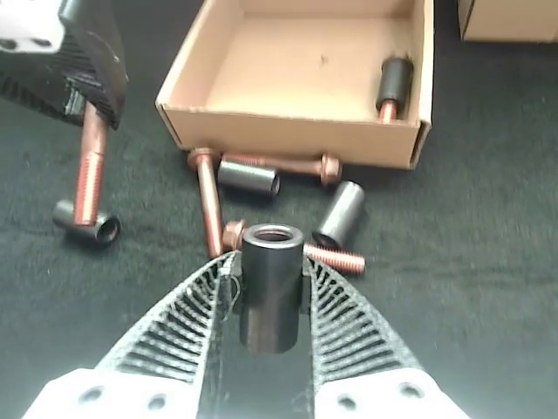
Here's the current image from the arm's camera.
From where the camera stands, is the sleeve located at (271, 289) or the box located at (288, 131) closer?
the sleeve
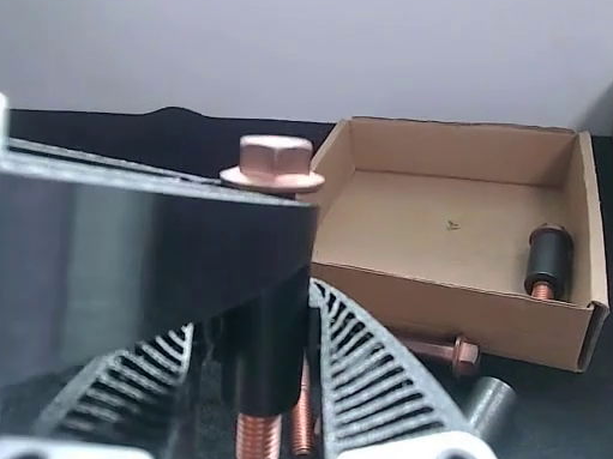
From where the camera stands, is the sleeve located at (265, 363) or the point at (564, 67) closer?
the sleeve located at (265, 363)
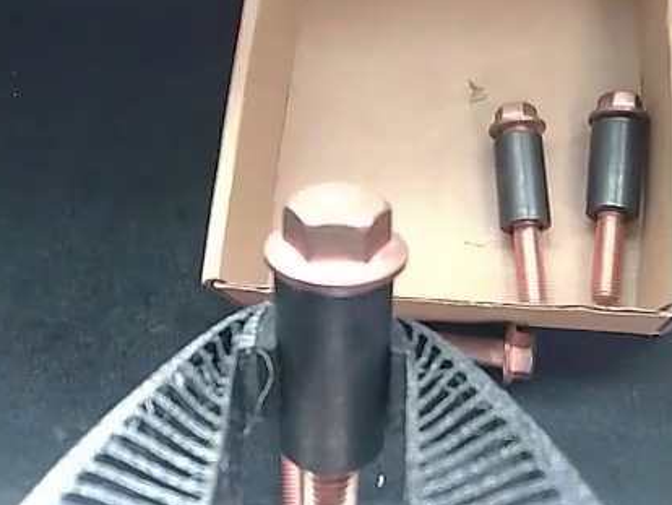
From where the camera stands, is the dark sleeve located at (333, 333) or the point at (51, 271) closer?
the dark sleeve located at (333, 333)
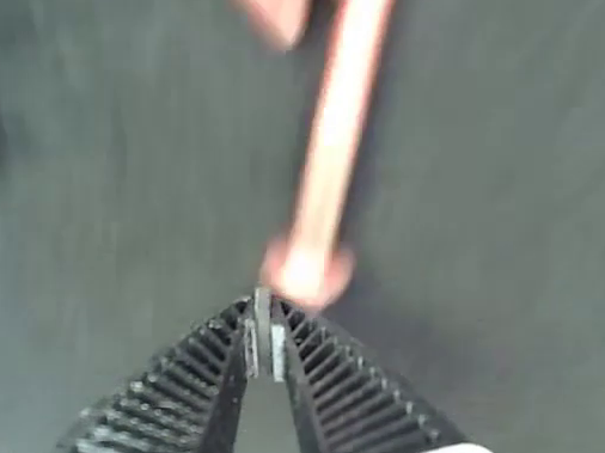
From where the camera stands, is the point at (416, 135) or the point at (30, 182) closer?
the point at (416, 135)
